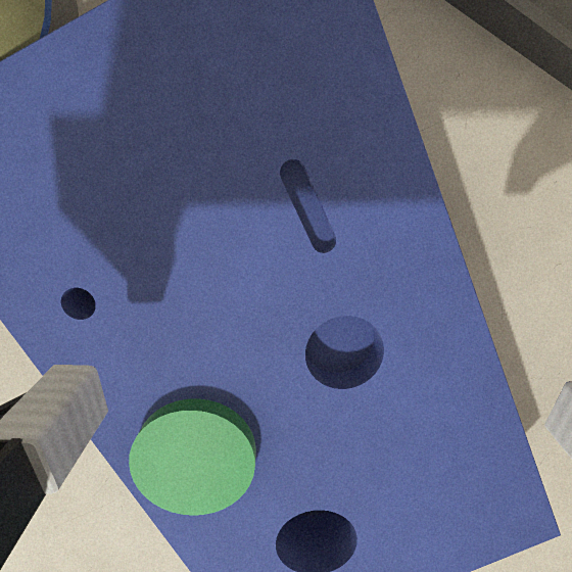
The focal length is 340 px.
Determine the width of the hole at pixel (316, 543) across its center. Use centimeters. 3.0
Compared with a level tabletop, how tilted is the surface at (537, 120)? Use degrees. 0
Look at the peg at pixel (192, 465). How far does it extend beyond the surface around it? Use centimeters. 0.6
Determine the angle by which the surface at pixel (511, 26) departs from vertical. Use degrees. 0
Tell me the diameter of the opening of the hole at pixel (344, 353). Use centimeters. 2.5
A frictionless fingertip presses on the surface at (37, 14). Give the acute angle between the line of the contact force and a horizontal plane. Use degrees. 0
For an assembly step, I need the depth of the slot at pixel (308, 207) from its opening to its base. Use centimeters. 0.4
